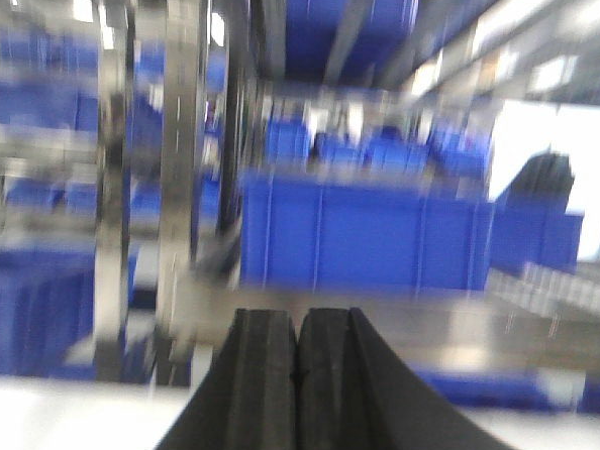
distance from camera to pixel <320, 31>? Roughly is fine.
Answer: ~1.03 metres
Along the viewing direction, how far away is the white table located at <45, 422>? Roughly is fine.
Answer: ~0.62 metres
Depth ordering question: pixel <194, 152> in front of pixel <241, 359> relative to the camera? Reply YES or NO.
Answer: NO
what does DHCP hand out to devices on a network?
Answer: IP addresses
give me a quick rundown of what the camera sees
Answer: Two dark gripper fingers point up from the bottom edge over a bright white surface. Behind it, out of focus, are metal uprights and shelves holding blue plastic bins.
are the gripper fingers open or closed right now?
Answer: They look closed, with the two dark fingers right up against each other.
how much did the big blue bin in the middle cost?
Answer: Can't tell, nothing in the photo shows what the bin cost.
